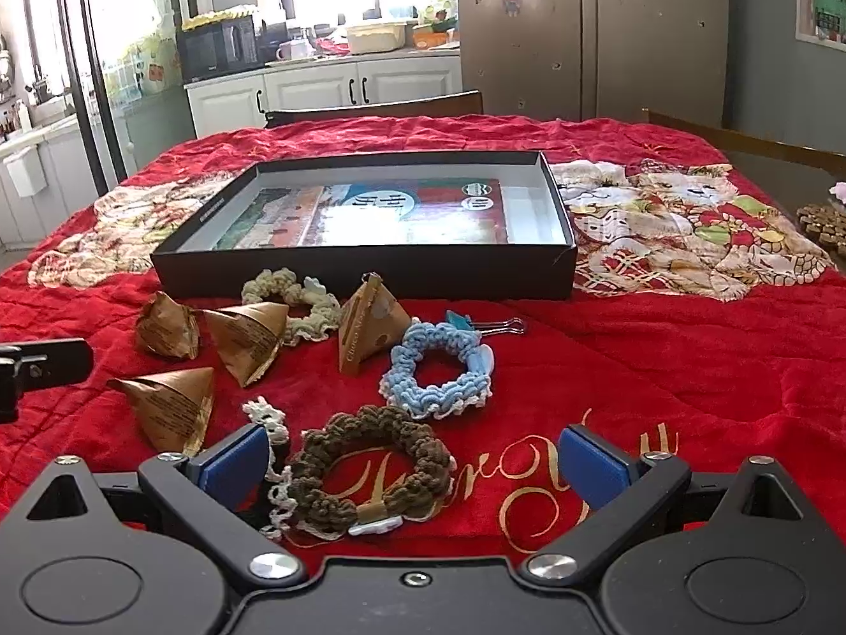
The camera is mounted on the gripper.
Question: Can I get the width of the brown scrunchie at 377,424, in millimeters? Return JSON.
Answer: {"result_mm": 70}

Question: width of the blue scrunchie at 423,401, in millimeters? Return JSON.
Answer: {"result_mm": 54}

Question: Which is the closer of the two, the pale green scrunchie at 271,283 or the brown scrunchie at 377,424? Return JSON.
Answer: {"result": "brown scrunchie"}

Question: Which is the far one, the shallow black box or the blue scrunchie at 423,401? Return JSON.
Answer: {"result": "shallow black box"}

